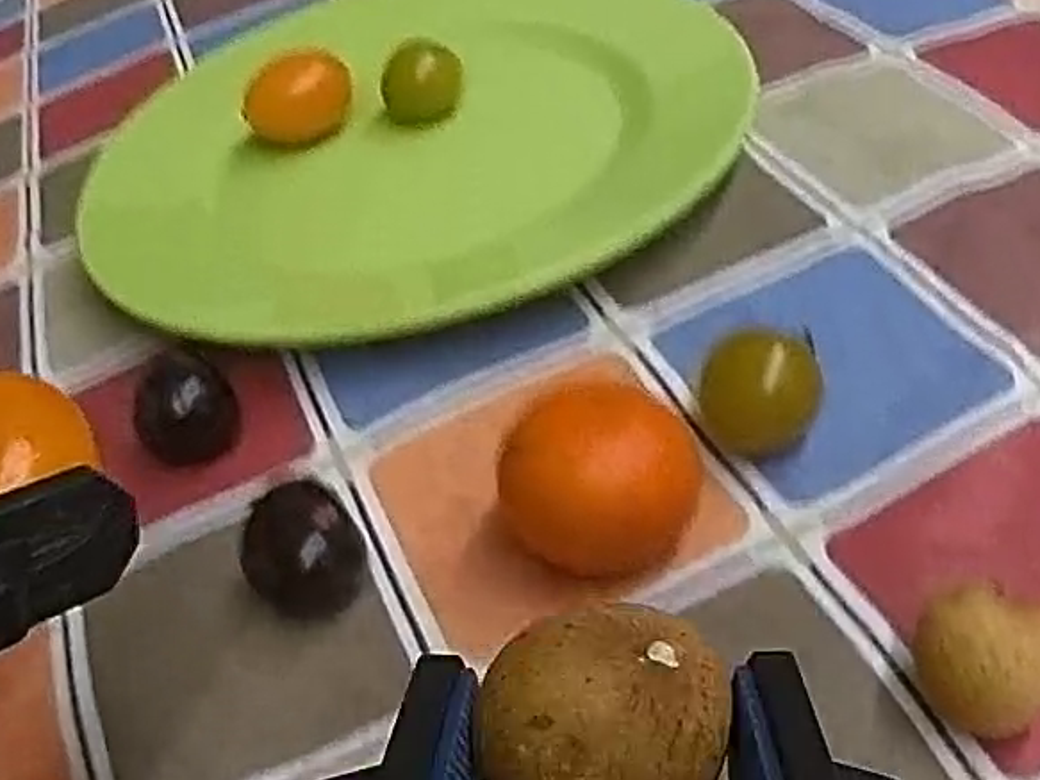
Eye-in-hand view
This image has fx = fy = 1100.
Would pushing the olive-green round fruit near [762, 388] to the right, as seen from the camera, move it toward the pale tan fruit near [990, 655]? yes
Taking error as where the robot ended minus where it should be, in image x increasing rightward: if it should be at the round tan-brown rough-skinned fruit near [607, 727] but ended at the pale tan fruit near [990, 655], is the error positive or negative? positive
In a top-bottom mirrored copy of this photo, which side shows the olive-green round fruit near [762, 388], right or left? right
